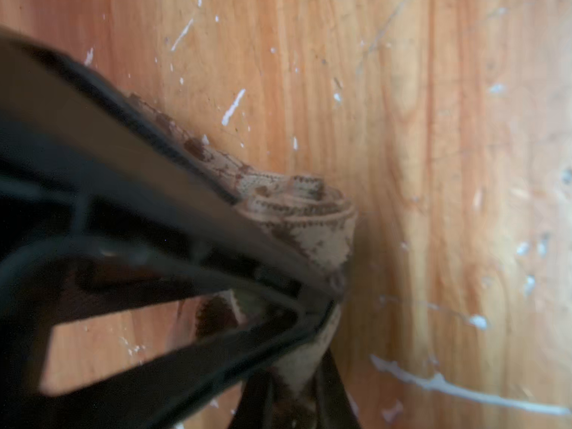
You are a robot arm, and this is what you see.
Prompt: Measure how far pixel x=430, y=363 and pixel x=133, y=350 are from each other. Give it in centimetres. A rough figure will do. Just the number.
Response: 21

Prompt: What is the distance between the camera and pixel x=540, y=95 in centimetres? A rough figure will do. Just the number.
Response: 6

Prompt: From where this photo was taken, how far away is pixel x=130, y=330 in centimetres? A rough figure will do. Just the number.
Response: 20

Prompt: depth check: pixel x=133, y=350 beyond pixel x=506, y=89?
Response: Yes.

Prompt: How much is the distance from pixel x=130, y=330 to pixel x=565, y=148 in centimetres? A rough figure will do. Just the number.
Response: 25

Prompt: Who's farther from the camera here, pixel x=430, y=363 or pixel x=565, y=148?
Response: pixel x=430, y=363

